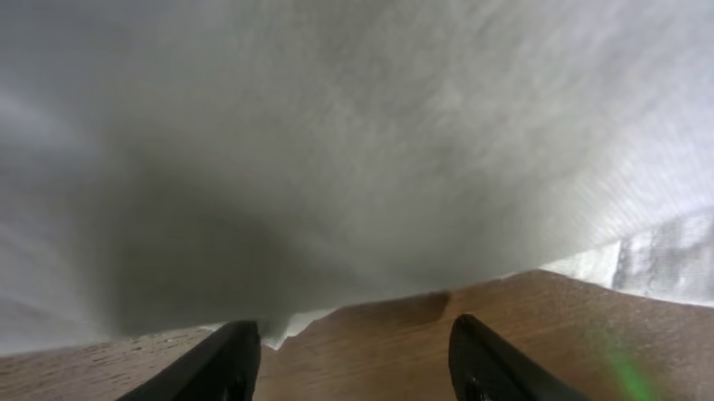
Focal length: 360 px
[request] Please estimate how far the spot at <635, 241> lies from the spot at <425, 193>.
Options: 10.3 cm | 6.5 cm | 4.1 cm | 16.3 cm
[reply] 6.5 cm
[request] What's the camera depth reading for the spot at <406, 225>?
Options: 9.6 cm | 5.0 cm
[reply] 9.6 cm
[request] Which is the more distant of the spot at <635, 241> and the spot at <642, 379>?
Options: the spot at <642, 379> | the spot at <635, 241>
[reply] the spot at <642, 379>
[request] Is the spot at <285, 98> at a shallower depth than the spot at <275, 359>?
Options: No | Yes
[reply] Yes
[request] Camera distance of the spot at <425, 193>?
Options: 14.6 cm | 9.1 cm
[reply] 9.1 cm
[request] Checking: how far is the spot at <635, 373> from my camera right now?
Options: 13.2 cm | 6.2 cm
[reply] 13.2 cm
